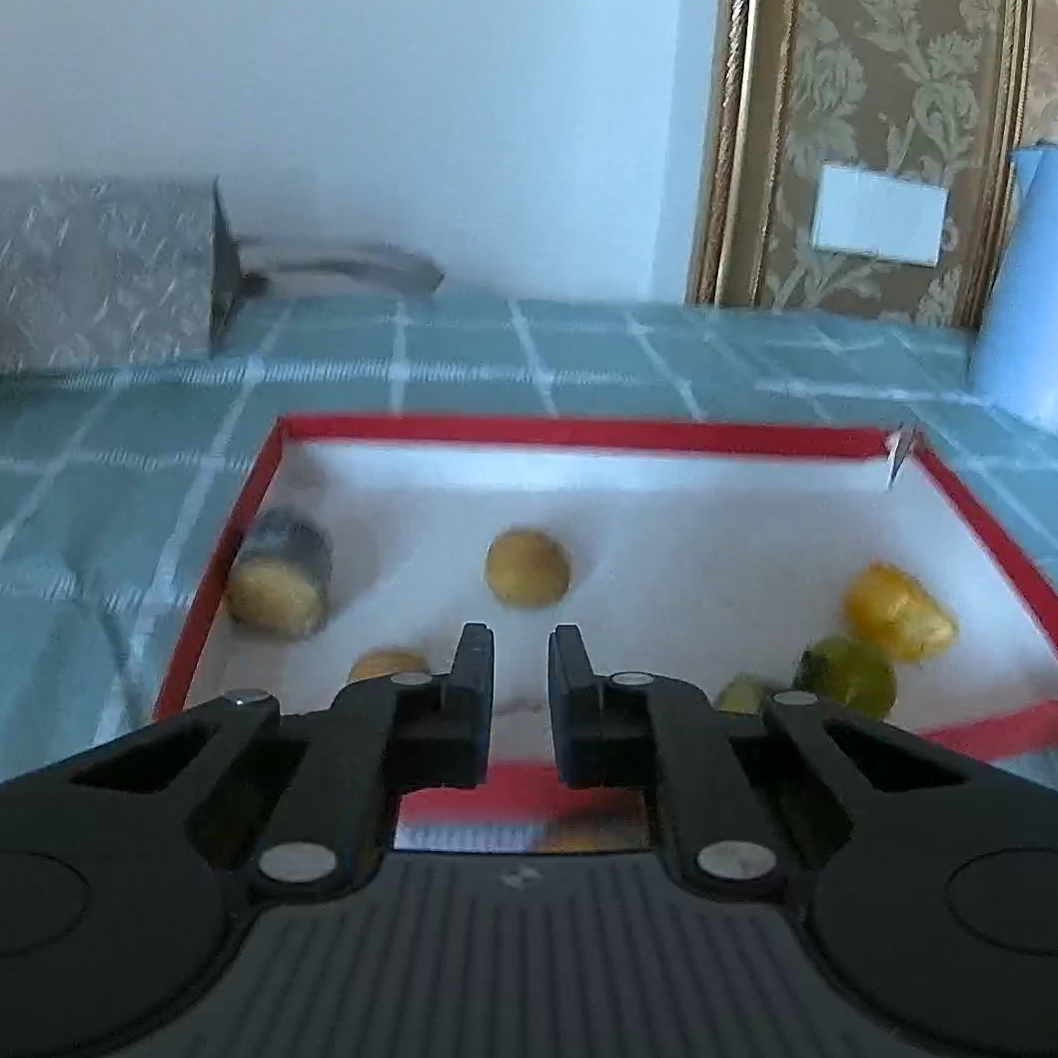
The round brown fruit near [527, 567] is roughly 3 cm across.
Measured from the camera, the red tray near [578, 431] is 35 cm away.
The z-distance from the camera to the yellow chunk near [896, 611] is 25 cm.
